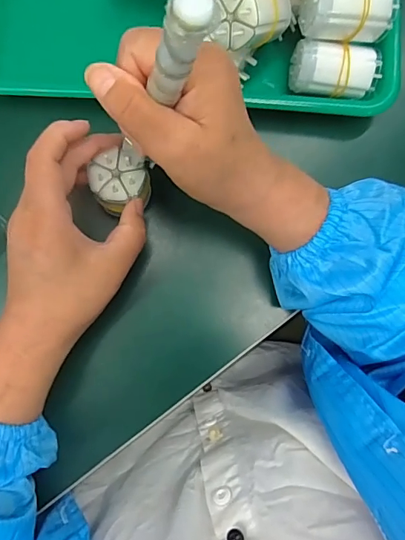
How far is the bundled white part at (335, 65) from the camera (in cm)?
34.5
